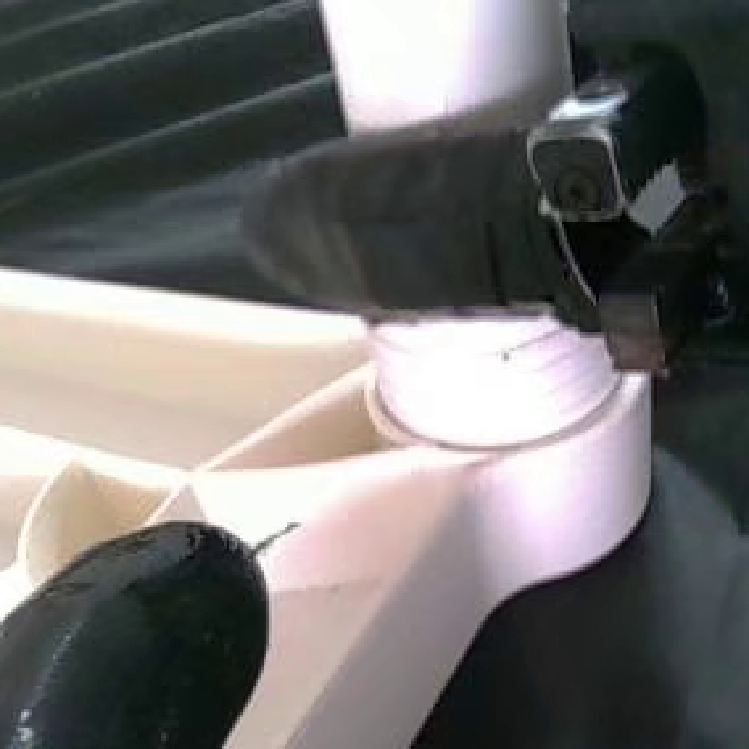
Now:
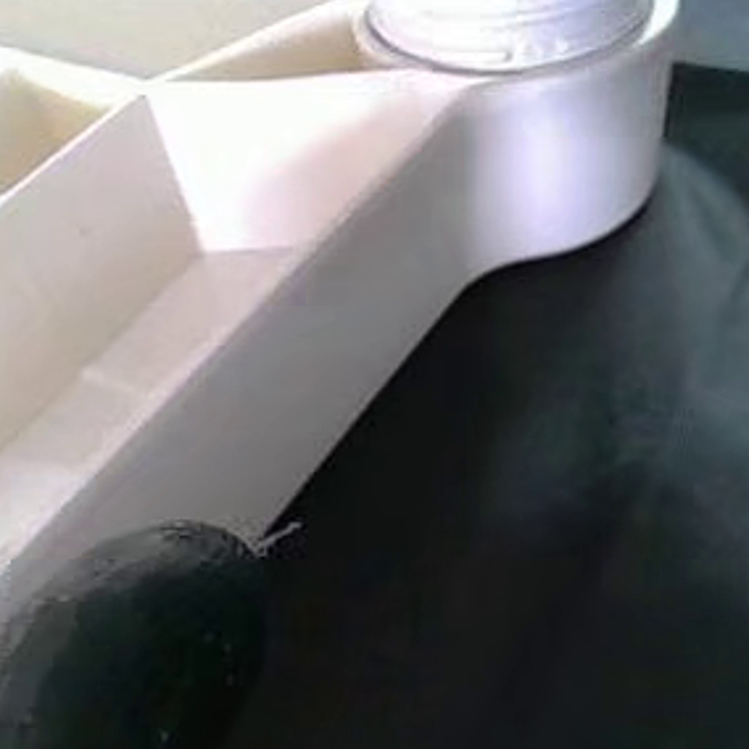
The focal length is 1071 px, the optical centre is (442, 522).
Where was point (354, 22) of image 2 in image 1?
[366, 394]
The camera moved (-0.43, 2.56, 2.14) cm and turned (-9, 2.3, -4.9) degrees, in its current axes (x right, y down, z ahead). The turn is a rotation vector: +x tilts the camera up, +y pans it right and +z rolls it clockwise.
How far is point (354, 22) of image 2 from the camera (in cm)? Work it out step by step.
Match in image 1: (366, 394)
Lens distortion: small
With the camera's turn undone = (366, 394) rotated by (9, -2.3, 4.9) degrees = (338, 210)
Shift in y = 210 - 22 = 188 px
Pixels from centre = 210 - 522 = -312 px
Depth = (focal length * move down - pixels from centre * move ahead) / shift = (1071 * 2.56 - (-312) * 2.14) / 188 = (2741.76 - (-667.68)) / 188 = 3409.44 / 188 = 18.1 cm
